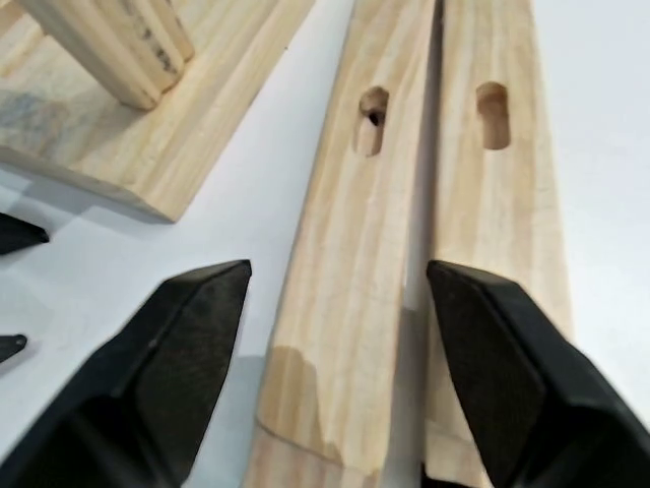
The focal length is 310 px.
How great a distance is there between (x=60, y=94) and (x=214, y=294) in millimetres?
134

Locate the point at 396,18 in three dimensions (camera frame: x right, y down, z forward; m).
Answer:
(0.030, -0.107, 0.137)

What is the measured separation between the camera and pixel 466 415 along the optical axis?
0.232 ft

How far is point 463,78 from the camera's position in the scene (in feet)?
0.421

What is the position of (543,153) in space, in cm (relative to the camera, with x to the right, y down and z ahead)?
(7.5, -3.7, 10.8)

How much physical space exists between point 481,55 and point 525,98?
3.0cm

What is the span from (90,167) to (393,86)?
0.121 m

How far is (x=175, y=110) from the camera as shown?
0.124 m

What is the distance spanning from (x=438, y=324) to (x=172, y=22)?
0.150m

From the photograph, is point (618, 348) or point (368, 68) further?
point (368, 68)

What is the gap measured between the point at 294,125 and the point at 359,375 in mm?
116

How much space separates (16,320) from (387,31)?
195 millimetres

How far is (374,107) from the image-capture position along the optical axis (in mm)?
128

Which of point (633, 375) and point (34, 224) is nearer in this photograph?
point (633, 375)

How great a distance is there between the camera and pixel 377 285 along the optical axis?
9.4cm

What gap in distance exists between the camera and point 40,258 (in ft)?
0.431

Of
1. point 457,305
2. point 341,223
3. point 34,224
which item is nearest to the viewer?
point 457,305

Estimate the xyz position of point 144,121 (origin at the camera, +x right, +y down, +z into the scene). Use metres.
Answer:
(-0.074, -0.055, 0.124)

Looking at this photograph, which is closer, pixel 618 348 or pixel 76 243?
pixel 618 348

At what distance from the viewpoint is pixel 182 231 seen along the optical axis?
13.0 cm

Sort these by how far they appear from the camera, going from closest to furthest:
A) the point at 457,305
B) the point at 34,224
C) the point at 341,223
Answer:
the point at 457,305, the point at 341,223, the point at 34,224

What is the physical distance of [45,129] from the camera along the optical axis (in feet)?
0.415

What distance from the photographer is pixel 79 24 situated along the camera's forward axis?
9.1cm
